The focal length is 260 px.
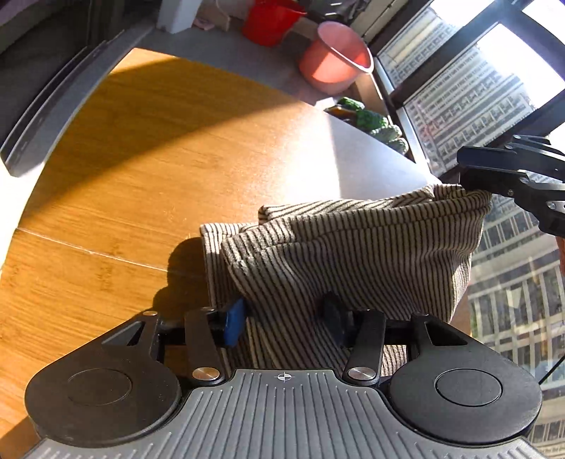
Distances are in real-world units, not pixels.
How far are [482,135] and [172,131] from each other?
1160 millimetres

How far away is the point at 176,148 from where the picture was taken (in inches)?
8.40

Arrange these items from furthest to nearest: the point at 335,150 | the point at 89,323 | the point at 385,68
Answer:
the point at 385,68, the point at 335,150, the point at 89,323

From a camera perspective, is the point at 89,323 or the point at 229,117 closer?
the point at 89,323

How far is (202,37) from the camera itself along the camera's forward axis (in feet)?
3.679

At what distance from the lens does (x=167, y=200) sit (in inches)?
7.57

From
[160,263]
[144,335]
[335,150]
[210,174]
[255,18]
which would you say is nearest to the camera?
[144,335]

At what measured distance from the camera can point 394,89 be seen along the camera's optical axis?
128.4 centimetres

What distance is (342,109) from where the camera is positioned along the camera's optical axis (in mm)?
1254

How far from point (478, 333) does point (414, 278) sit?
3.117ft

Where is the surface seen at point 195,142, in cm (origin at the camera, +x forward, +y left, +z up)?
(22.5, 8.2, 8.5)

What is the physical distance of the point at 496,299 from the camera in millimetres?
702

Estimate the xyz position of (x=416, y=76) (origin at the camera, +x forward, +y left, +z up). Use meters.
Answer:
(1.131, -0.730, 0.872)

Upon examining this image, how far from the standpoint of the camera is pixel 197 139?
0.747 feet

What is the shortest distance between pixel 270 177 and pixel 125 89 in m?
0.186

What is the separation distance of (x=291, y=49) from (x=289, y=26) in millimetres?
221

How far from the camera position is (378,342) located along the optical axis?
0.249ft

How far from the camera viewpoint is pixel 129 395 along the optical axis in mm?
46

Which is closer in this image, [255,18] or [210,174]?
[210,174]

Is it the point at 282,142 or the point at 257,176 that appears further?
the point at 282,142

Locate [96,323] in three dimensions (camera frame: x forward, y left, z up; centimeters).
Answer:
(13.3, 12.3, -5.8)

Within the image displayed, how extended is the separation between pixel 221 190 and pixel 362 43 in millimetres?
1734

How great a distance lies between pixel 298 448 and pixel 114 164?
22.3cm
